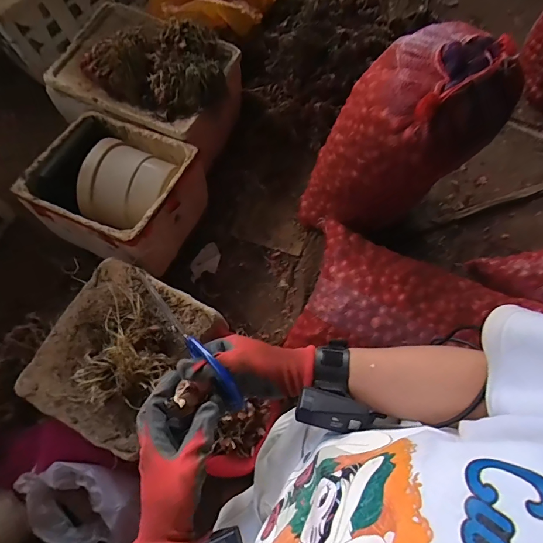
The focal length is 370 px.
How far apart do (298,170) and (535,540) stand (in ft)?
5.25

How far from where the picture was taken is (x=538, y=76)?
2.10 m

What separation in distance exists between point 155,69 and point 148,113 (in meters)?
0.15

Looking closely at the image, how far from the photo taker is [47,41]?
62.42 inches

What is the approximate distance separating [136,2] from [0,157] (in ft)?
3.69

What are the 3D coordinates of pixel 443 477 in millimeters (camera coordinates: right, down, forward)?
(100, 119, 213)

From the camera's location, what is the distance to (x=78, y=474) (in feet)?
3.63

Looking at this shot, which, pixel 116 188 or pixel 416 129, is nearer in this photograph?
pixel 416 129

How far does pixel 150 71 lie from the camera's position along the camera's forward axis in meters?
1.29

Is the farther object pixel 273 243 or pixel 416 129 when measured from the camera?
pixel 273 243

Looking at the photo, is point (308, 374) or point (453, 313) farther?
point (453, 313)

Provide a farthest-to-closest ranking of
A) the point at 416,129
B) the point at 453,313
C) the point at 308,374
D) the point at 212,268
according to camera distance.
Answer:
the point at 212,268 → the point at 453,313 → the point at 416,129 → the point at 308,374

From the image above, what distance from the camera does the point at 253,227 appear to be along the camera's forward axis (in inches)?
63.62

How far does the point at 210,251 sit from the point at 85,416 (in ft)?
2.47

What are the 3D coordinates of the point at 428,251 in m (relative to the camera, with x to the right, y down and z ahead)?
(0.715, -0.090, 1.683)

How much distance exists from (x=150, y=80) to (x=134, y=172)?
34.5cm

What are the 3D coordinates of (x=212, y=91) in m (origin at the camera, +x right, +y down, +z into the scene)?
(-0.209, -0.634, 1.299)

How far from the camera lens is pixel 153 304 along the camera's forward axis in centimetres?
110.1

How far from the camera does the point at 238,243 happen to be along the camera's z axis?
5.183 ft

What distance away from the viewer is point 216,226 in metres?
1.57

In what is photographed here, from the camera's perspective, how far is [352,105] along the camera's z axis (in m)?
1.03

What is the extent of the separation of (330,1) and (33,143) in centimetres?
154.6

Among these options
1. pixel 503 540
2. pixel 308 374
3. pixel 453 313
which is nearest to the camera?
pixel 503 540
